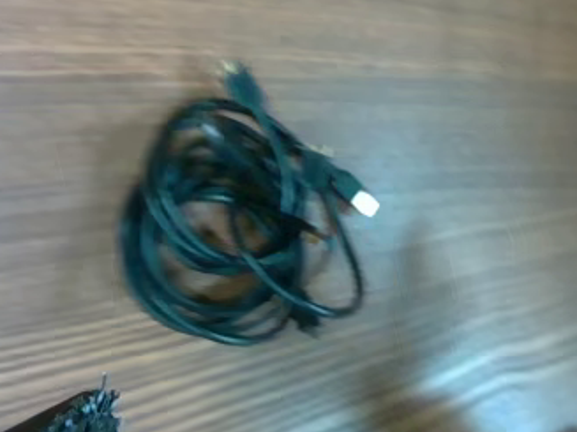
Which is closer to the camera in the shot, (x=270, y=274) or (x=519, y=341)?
(x=270, y=274)

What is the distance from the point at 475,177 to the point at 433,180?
45 mm

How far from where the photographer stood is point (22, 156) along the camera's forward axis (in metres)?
0.300

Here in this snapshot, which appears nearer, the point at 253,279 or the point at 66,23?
the point at 66,23

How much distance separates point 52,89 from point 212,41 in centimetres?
8.8

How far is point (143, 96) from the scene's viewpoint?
324 millimetres

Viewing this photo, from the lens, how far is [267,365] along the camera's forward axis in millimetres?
359

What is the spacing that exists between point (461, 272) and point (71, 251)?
271 mm

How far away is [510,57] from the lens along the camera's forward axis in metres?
0.453

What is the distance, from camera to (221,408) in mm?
346

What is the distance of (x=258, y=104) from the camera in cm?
34.0

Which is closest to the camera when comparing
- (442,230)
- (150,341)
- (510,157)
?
(150,341)

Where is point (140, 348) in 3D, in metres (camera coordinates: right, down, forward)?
(-0.078, 0.071, 0.325)

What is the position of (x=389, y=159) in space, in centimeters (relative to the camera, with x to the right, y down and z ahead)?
(7.1, -4.0, 39.8)

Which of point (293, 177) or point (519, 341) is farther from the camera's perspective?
point (519, 341)

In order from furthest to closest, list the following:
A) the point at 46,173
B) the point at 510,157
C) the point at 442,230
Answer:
the point at 510,157 → the point at 442,230 → the point at 46,173

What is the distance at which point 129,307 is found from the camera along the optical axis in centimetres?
32.3

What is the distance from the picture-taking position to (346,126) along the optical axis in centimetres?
38.2

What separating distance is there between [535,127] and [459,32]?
112 millimetres

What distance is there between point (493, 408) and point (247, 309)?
24.6 centimetres

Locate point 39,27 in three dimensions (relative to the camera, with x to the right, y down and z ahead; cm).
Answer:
(-11.8, -9.1, 30.2)

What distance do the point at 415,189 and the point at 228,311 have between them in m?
0.163

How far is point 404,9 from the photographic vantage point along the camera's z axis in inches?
15.86
